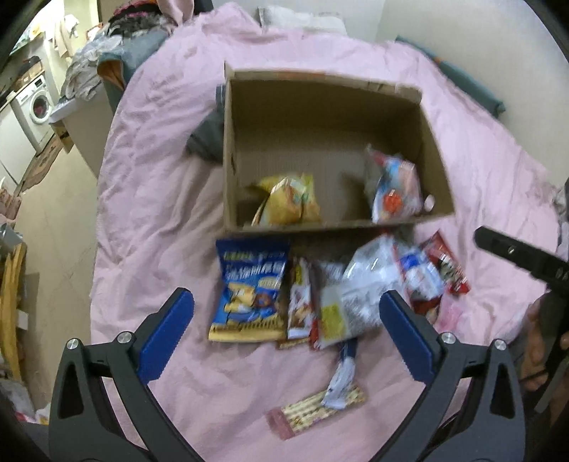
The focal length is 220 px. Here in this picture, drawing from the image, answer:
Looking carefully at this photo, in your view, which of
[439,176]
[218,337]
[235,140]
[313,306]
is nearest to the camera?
[218,337]

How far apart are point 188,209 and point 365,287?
0.238m

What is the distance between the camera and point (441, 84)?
2.238ft

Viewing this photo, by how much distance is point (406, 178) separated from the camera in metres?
0.246

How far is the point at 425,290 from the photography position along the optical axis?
0.202m

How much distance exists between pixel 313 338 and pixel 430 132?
308 mm

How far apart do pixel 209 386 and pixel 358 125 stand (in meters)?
0.408

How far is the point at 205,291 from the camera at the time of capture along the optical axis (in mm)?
221

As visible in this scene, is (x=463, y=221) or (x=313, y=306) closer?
(x=313, y=306)

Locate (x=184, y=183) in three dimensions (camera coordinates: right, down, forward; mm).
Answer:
(-149, -67, 296)

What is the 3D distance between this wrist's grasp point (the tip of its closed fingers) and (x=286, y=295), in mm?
87

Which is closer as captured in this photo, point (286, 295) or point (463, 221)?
point (286, 295)

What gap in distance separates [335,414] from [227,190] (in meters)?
0.246

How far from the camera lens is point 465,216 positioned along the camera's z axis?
0.316 meters

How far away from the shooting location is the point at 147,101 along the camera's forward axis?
319mm

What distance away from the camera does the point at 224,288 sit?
21.0 centimetres

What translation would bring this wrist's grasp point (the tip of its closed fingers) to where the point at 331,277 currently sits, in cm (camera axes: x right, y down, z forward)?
(4.4, 1.2, 7.1)

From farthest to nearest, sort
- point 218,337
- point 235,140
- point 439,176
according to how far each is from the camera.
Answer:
point 235,140 > point 439,176 > point 218,337

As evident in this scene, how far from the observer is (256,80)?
21.0 cm

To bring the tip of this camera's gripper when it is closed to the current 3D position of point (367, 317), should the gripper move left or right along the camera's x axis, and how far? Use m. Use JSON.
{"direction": "right", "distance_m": 0.074}

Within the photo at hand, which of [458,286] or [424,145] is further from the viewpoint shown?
[424,145]

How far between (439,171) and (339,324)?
0.780 feet

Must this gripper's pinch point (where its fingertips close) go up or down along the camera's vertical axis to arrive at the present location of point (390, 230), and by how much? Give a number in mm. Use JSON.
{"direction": "up", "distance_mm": 32}

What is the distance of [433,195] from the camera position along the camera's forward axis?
0.844ft

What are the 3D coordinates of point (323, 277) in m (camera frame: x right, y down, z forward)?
(0.037, 0.047, 0.209)

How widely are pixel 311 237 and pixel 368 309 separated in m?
0.118

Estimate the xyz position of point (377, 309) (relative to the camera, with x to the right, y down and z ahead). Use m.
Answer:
(0.084, 0.074, 0.177)
